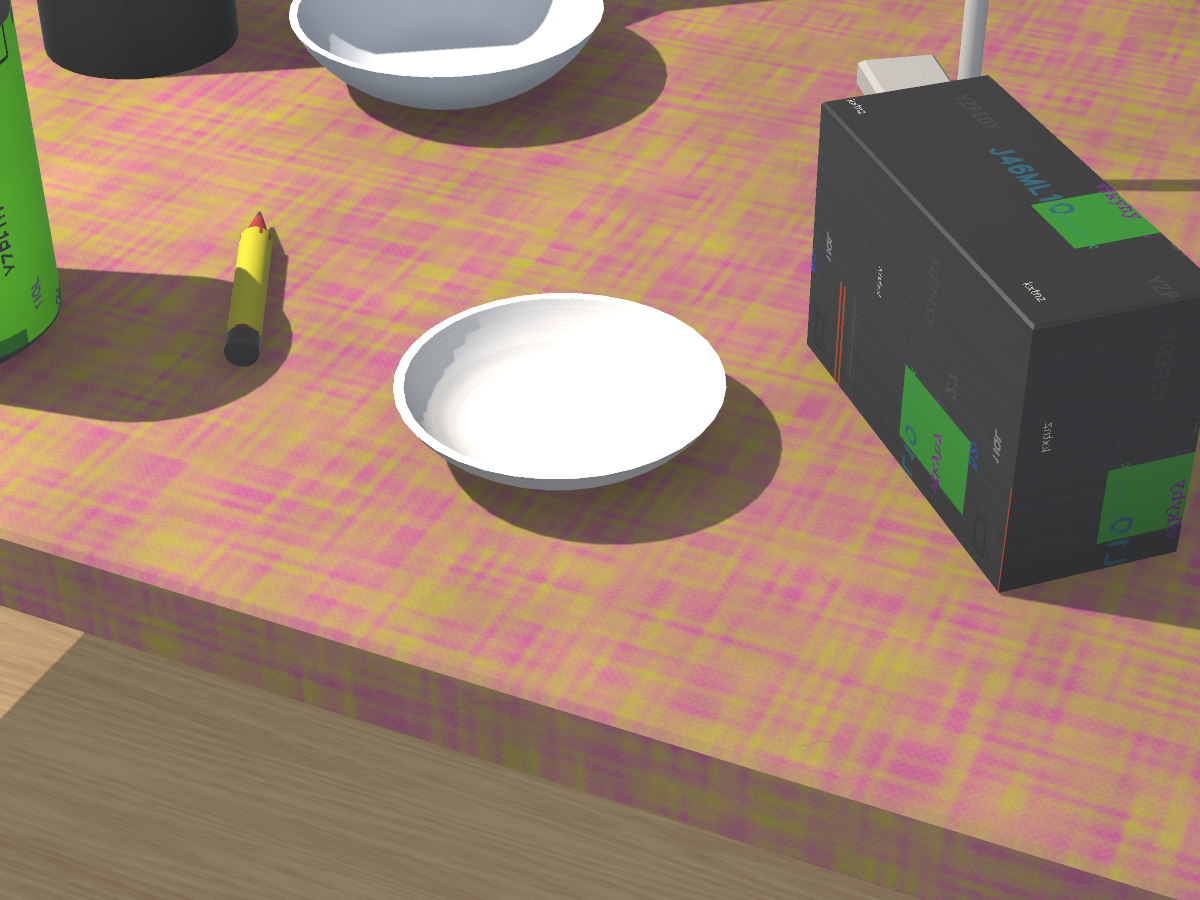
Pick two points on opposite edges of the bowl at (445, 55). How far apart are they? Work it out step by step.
Actual size: about 9.6 cm
Edges: (311, 55), (576, 55)
Size in the image = 576 - 311 = 265 px
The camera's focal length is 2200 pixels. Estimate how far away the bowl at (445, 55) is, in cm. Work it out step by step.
Depth = focal length * actual size / size in the image = 2200 * 9.6 / 265 = 79.7 cm
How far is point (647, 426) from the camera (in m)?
0.644
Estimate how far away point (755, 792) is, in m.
0.540
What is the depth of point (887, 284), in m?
0.617
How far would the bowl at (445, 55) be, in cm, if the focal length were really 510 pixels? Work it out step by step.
Depth = focal length * actual size / size in the image = 510 * 9.6 / 265 = 18.5 cm
